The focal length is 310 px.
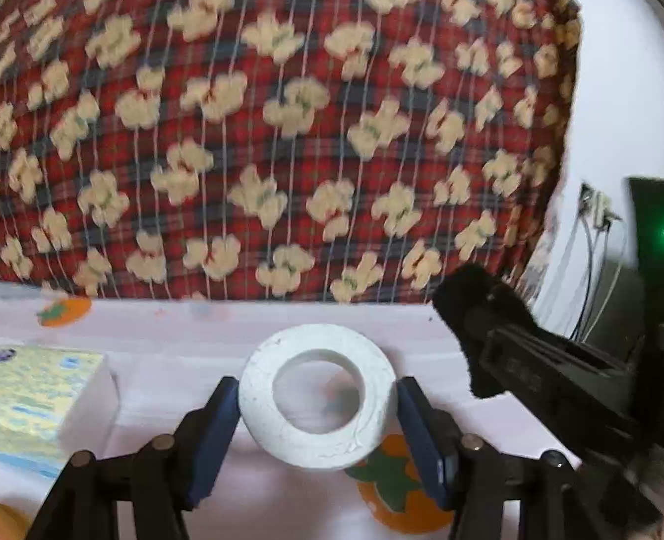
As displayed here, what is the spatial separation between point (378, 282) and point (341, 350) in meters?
0.33

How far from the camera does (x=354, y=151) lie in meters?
0.35

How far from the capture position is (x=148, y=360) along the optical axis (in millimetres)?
249

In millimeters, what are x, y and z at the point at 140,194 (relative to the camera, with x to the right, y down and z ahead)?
(-223, -96, 301)

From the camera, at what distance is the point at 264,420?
9.9 cm

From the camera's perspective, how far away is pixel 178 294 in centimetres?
37.6

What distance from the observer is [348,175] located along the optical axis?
36.5cm

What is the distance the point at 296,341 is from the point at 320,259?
0.29 m

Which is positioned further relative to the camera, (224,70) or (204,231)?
(204,231)

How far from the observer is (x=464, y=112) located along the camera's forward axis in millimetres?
367

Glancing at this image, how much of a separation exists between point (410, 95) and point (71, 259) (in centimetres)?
49.6

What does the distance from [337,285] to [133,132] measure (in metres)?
0.34

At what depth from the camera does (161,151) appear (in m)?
0.29

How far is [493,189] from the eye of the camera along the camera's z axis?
0.43m

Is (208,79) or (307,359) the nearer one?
(307,359)

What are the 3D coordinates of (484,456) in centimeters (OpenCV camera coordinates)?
(4.0, 4.5, 5.9)

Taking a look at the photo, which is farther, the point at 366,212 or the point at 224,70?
the point at 366,212

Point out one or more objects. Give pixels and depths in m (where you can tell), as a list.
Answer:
- white foam ring (318,396)
- pink tablecloth (287,526): 0.125 m
- yellow tissue pack (30,403)
